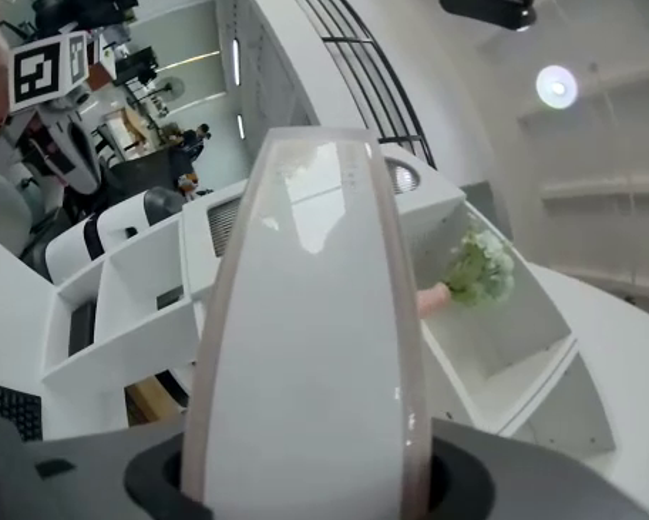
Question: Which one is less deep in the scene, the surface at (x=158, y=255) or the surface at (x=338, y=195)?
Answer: The surface at (x=158, y=255) and the surface at (x=338, y=195) differ in depth, and the closer of them is the surface at (x=338, y=195).

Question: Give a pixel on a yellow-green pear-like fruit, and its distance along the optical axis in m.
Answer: I can't find the yellow-green pear-like fruit in this picture.

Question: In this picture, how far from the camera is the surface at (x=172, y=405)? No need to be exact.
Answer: The estimated depth of the surface at (x=172, y=405) from the camera is 0.83 metres.

